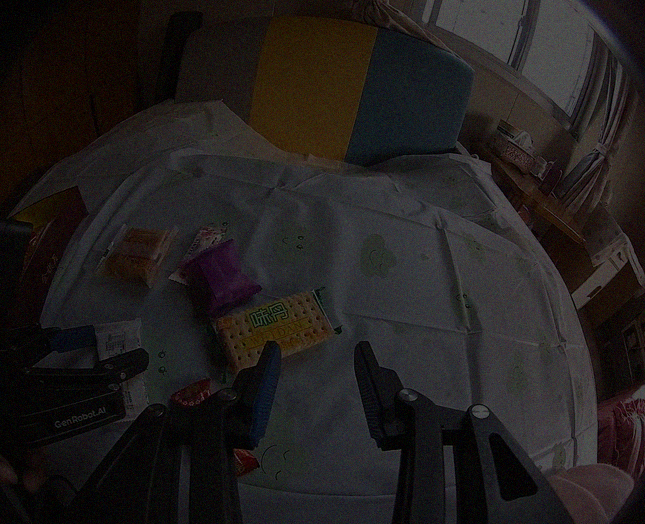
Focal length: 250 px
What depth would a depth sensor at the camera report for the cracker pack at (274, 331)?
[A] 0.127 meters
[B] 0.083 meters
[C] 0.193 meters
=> C
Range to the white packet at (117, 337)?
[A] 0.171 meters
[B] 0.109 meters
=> A
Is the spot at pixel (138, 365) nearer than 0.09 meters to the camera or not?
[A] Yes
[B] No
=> B
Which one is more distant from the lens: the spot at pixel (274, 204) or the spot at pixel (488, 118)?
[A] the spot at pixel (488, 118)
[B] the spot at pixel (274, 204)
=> A
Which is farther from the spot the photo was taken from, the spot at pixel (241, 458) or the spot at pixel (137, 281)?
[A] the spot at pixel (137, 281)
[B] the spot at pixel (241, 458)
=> A
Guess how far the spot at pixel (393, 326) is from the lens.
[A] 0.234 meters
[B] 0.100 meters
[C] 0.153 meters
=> A
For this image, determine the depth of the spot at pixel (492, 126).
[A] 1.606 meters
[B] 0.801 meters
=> B
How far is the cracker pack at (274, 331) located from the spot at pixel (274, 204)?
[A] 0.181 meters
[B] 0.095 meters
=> A
